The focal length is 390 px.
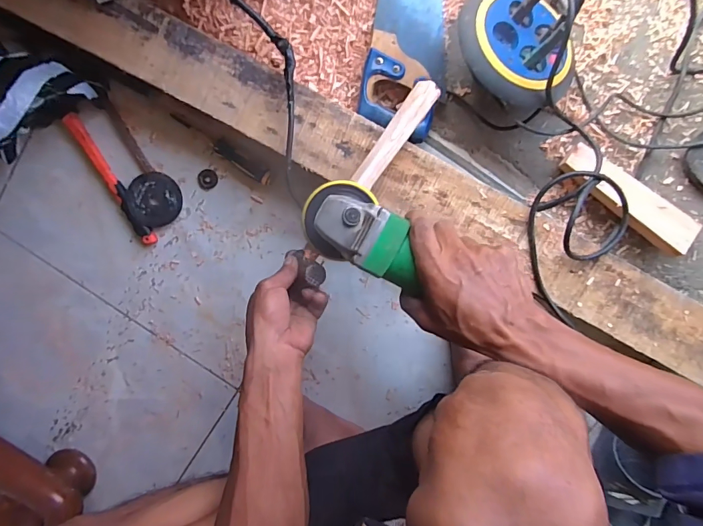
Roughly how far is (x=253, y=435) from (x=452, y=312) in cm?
22.2

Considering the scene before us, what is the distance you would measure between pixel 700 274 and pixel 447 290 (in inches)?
18.94

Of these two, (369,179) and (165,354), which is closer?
(369,179)

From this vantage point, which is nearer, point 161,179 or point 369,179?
point 369,179

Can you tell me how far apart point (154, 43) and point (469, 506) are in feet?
1.95

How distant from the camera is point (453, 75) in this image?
56.2 cm

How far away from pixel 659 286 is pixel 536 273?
0.491 feet

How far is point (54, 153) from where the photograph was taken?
61.0 cm

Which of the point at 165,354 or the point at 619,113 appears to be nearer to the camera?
the point at 619,113

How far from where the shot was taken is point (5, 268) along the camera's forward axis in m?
0.65

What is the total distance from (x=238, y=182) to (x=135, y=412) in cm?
43.2

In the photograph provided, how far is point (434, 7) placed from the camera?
0.54 metres

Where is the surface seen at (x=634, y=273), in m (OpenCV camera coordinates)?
(0.354, 0.013, 0.491)

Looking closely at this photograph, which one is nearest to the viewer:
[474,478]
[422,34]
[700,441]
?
[474,478]

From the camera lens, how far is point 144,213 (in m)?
0.61

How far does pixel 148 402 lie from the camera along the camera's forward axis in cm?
66.8

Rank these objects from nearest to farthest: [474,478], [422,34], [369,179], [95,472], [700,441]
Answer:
1. [474,478]
2. [700,441]
3. [369,179]
4. [422,34]
5. [95,472]

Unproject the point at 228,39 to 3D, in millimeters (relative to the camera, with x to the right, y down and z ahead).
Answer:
(-172, -315, 550)

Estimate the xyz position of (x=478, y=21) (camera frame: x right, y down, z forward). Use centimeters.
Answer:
(15.0, -28.8, 46.6)

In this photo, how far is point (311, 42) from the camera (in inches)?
21.90

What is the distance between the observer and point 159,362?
0.66 metres

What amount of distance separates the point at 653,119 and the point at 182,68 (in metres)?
0.64

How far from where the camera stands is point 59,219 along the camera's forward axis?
2.068ft
